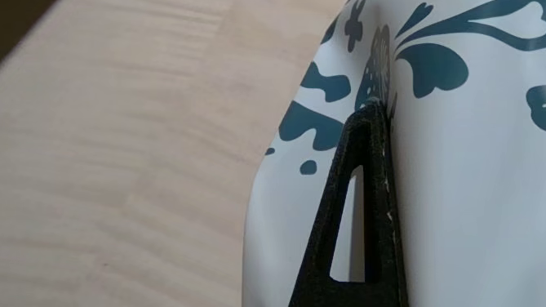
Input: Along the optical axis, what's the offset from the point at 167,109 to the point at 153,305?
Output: approx. -2 inches
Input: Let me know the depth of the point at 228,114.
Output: approx. 10 inches
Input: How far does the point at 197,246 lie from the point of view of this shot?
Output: approx. 8 inches
